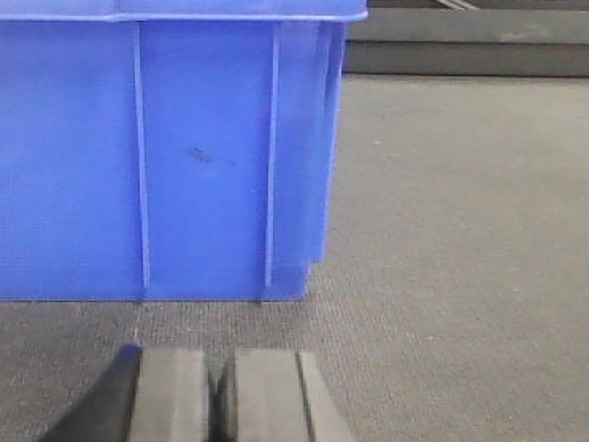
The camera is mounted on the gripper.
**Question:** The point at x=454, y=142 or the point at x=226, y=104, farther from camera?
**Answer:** The point at x=454, y=142.

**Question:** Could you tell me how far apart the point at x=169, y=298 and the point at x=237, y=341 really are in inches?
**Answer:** About 2.1 in.

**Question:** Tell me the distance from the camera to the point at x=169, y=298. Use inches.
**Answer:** About 16.9 in.

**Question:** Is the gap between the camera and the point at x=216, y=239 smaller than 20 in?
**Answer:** Yes.

